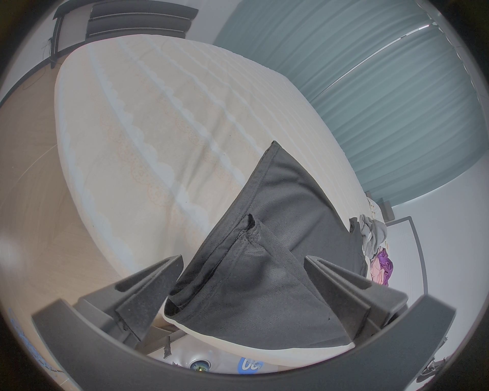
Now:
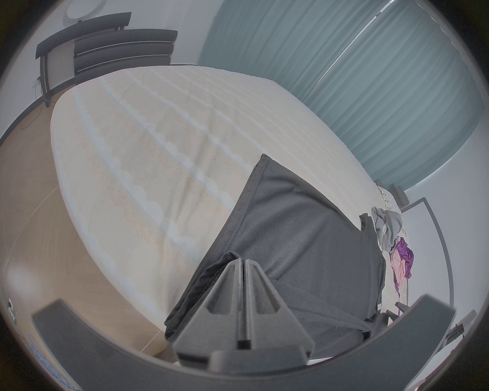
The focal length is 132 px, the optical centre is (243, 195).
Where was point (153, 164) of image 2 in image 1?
[169, 126]
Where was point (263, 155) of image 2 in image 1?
[274, 141]
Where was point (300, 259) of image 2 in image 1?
[299, 245]
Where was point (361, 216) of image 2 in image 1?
[350, 219]
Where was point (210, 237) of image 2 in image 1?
[220, 209]
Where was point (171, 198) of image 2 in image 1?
[185, 163]
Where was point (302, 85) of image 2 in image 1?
[312, 87]
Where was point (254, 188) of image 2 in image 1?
[264, 170]
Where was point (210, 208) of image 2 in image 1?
[223, 180]
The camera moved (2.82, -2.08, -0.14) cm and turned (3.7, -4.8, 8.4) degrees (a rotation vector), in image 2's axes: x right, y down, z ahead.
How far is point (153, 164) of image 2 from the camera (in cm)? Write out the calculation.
Same point in image 1: (169, 126)
Lens distortion: too large to triangulate
Depth by eye ≈ 15.1 cm
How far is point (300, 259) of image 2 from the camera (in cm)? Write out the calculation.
Same point in image 1: (299, 245)
Lens distortion: too large to triangulate
Depth by eye ≈ 17.7 cm
